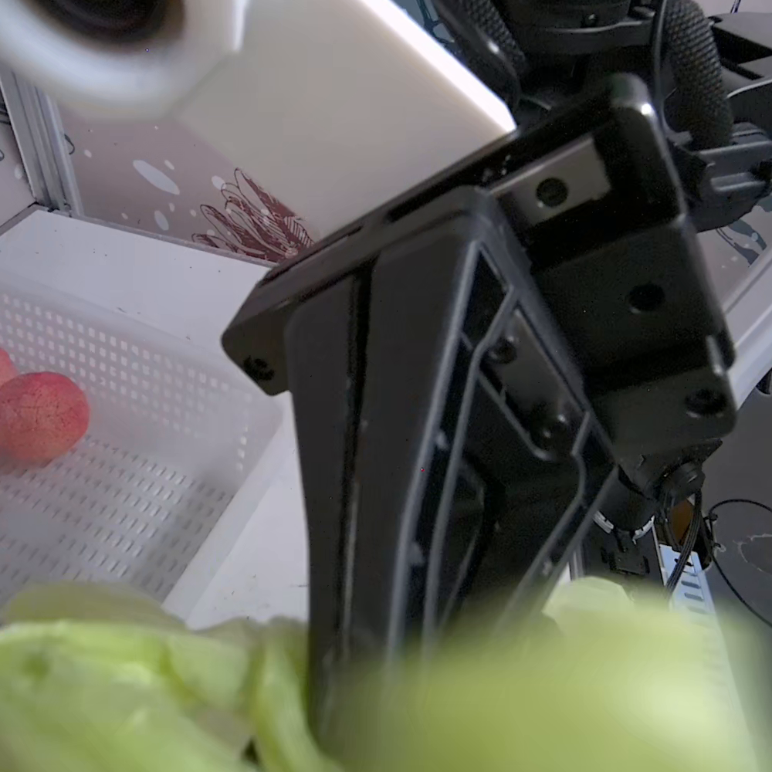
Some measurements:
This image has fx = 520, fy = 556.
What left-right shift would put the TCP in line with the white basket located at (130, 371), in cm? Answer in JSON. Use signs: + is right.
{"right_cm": -25.4}
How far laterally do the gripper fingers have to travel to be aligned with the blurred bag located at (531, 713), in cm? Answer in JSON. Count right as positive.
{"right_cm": 1.3}
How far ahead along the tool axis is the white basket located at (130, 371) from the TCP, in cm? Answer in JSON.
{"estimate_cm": 32.7}
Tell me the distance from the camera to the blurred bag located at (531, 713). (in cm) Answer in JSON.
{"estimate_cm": 6.4}
